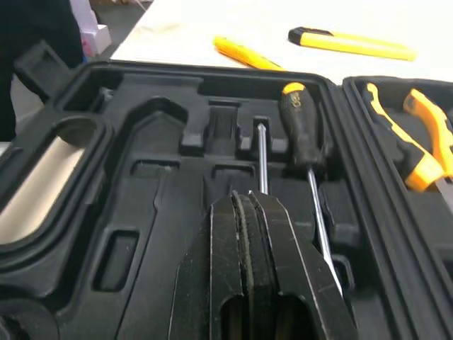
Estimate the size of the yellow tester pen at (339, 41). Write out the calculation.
Physical span: about 14.1 cm
Endpoints: (288, 34), (415, 52)
Apparent span = sqrt((415 - 288)^2 + (52 - 34)^2) = 128 px
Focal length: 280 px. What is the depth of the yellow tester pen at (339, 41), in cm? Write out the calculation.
Depth = focal length * physical span / apparent span = 280 * 14.1 / 128 = 30.8 cm
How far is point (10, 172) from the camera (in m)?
0.134
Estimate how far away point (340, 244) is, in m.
0.129
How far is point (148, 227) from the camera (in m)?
0.138
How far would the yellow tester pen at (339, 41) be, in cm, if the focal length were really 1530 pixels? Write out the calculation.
Depth = focal length * physical span / apparent span = 1530 * 14.1 / 128 = 168.5 cm
